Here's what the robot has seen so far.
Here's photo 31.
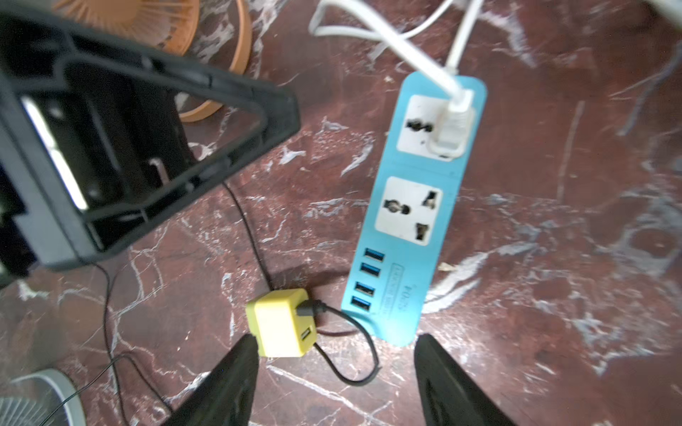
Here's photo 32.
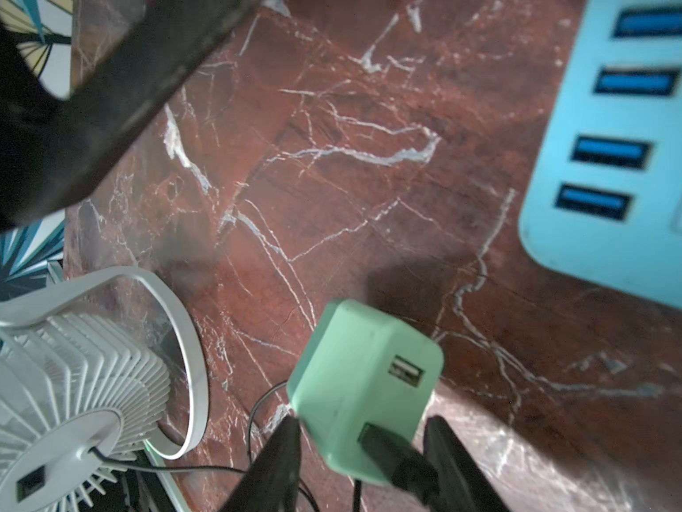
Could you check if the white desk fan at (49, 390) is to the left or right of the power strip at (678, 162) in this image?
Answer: left
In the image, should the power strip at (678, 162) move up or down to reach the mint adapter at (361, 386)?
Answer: down
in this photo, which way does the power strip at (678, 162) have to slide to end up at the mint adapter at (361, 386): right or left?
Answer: left
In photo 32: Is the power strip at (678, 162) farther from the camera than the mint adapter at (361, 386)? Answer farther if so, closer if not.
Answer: closer
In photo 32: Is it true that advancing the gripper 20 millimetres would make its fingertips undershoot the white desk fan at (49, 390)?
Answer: yes
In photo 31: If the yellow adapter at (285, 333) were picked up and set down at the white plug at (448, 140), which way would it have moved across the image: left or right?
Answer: right
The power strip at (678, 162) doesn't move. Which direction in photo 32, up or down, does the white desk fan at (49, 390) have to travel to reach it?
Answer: up
